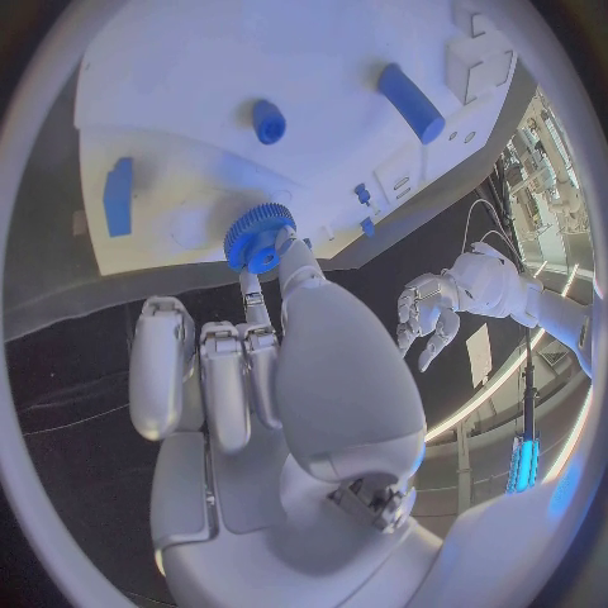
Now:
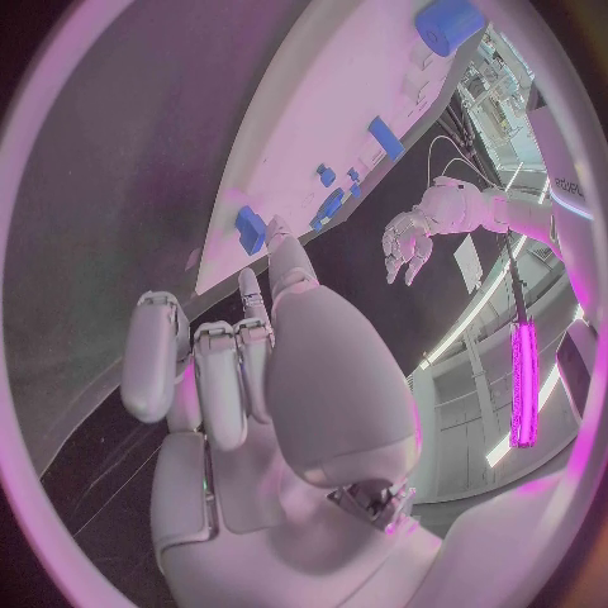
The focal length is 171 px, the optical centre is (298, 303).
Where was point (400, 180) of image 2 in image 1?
[425, 245]
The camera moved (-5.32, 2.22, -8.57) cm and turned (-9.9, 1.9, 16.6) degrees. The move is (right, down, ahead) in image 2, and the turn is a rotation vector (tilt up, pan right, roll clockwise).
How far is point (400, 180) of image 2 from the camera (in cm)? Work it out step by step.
Match in image 1: (425, 245)
Lens distortion: too large to triangulate
Estimated depth ≈ 66.4 cm
